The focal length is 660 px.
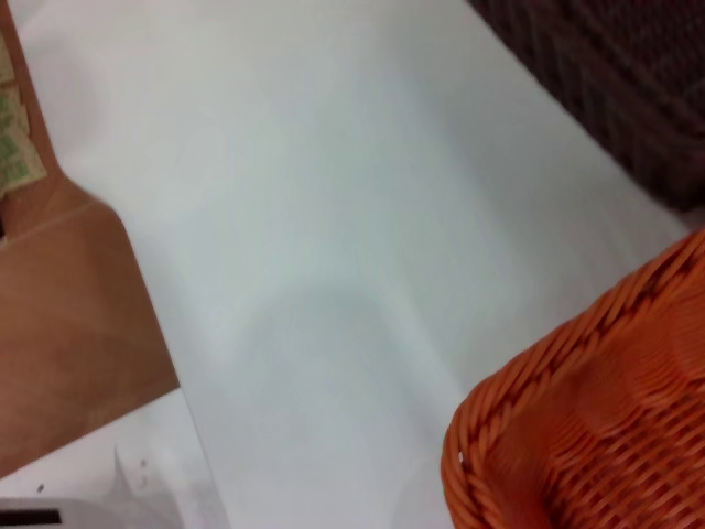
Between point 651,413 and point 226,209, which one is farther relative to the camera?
point 226,209

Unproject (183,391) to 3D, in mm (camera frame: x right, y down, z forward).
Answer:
(-86, 62, 328)

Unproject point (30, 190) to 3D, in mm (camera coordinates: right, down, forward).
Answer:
(-189, -44, 386)

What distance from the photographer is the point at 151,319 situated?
34.8 centimetres

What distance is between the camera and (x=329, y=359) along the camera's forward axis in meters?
0.323

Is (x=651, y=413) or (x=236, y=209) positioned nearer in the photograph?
(x=651, y=413)

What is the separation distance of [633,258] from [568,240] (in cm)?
3.0

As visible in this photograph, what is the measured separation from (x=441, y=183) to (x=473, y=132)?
0.110 feet

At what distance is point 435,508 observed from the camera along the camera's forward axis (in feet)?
0.959

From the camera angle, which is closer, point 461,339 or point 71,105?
point 461,339

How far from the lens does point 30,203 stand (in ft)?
1.256

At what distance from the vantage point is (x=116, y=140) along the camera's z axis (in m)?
0.387

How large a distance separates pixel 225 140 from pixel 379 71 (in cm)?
9.5

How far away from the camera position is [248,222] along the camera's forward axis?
35.6 centimetres

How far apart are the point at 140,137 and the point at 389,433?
0.220 m

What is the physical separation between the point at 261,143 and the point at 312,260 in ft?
0.255

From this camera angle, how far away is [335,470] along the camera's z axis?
0.305 m

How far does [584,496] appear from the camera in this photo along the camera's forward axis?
0.275 meters

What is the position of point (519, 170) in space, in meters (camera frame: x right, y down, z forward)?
(0.081, -0.049, 0.342)

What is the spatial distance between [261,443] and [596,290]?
172 millimetres

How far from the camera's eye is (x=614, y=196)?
32.9 centimetres
